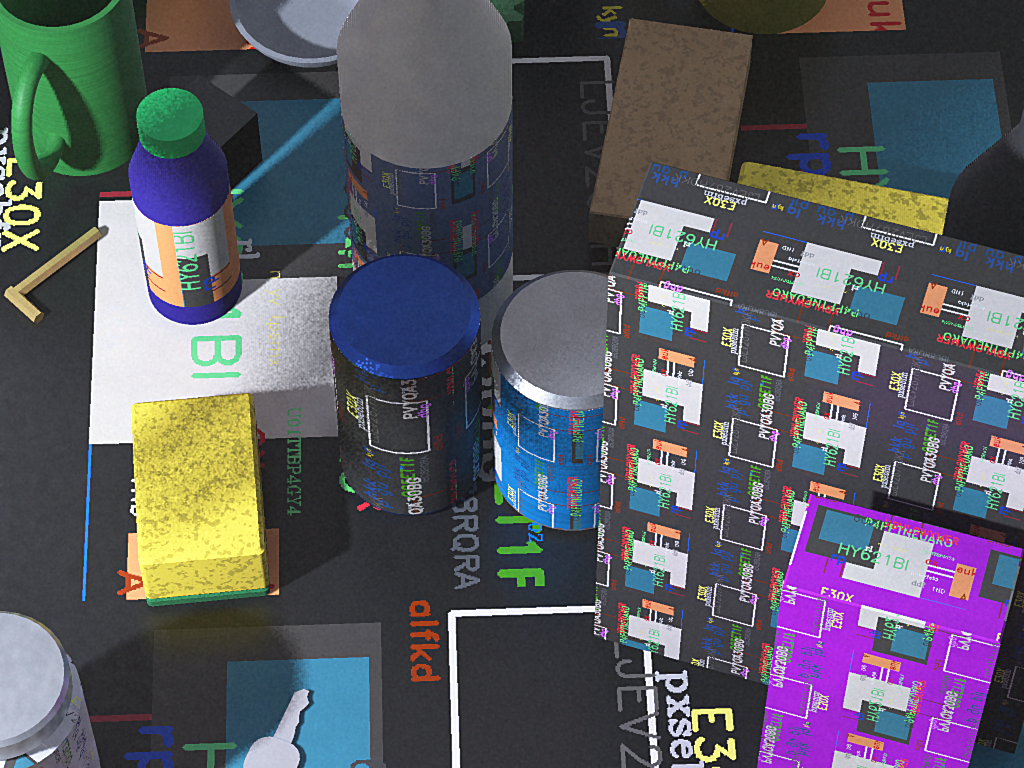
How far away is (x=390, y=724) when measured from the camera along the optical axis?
140.6 cm

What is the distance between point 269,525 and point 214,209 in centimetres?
14.7

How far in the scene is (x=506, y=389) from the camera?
1385mm

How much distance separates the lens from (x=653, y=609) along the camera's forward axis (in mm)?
1392

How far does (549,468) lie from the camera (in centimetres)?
141.3

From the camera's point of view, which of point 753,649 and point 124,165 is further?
point 124,165

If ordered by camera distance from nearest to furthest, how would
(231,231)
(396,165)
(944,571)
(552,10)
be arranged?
1. (944,571)
2. (396,165)
3. (231,231)
4. (552,10)

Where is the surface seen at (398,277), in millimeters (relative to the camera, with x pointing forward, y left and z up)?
(1389, 50, 46)

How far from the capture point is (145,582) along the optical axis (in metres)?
1.420

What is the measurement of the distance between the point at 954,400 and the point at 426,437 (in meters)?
0.297

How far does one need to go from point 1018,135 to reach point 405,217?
0.287m

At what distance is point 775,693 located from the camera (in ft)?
4.226

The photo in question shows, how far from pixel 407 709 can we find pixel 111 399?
8.55 inches

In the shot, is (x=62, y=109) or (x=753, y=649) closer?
(x=753, y=649)

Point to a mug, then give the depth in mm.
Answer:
(72, 84), 1512 mm

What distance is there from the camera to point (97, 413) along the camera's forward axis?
1.495m

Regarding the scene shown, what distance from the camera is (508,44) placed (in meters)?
1.374

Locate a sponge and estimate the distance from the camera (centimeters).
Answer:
(199, 499), 142.2 centimeters

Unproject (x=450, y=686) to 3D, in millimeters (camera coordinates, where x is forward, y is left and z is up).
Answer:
(1416, 27, -135)
